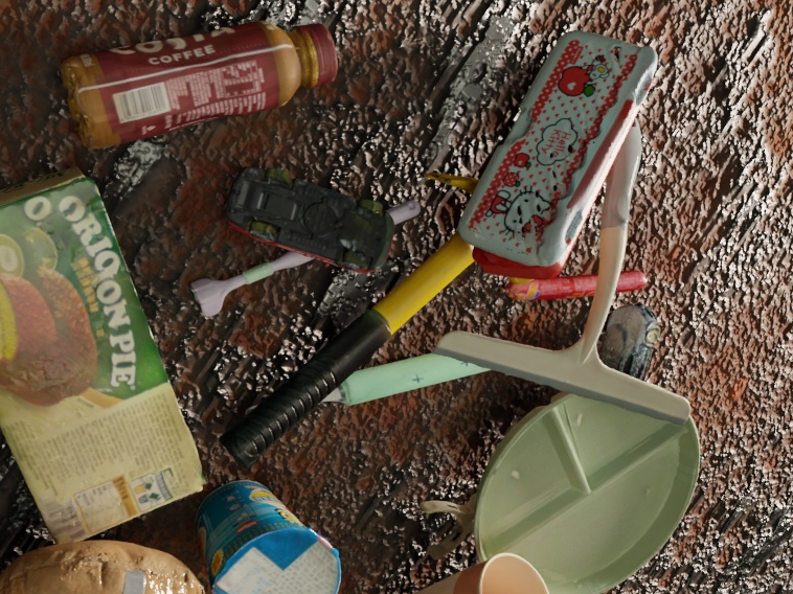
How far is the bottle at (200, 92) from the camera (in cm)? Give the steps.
Endpoints: (69, 106), (334, 45)
Real size ≈ 17.8 cm
Size in the image = √((334 − 69)² + (106 − 45)²) = 272 px
Focal length ≈ 960 px
Distance from the camera = focal length × real size / size in the image = 960 × 17.8 / 272 = 62.8 cm
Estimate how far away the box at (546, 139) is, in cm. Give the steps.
Endpoints: (613, 39), (495, 273)
Real size ≈ 19.3 cm
Size in the image = √((613 − 495)² + (273 − 39)²) = 262 px
Distance from the camera = focal length × real size / size in the image = 960 × 19.3 / 262 = 70.7 cm
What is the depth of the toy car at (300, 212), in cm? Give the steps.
Endpoints: (229, 192), (390, 245)
Real size ≈ 12.0 cm
Size in the image = √((390 − 229)² + (245 − 192)²) = 169 px
Distance from the camera = focal length × real size / size in the image = 960 × 12.0 / 169 = 68.2 cm
